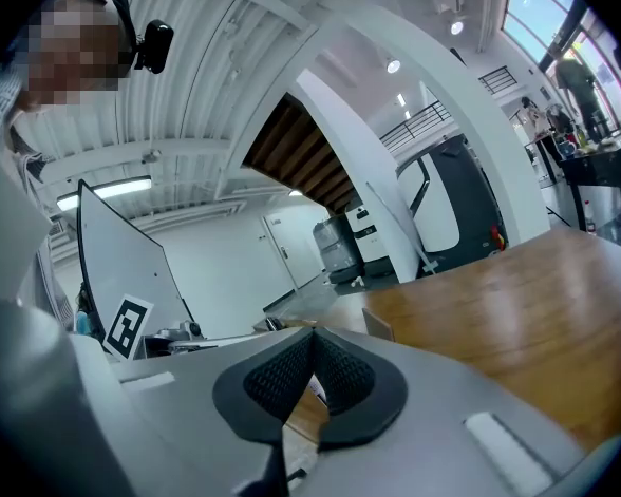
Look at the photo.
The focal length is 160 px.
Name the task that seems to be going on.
Moving a gripper over a wooden table; the exact task is unclear.

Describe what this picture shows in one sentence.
A wide fisheye view from a gripper over a wooden tabletop in a bright, white-walled room with a high ceiling, a board with a black-and-white square marker, and large machines in the background.

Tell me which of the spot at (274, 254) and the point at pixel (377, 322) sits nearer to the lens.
point at pixel (377, 322)

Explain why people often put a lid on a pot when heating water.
A lid traps heat and steam, so the water boils faster.

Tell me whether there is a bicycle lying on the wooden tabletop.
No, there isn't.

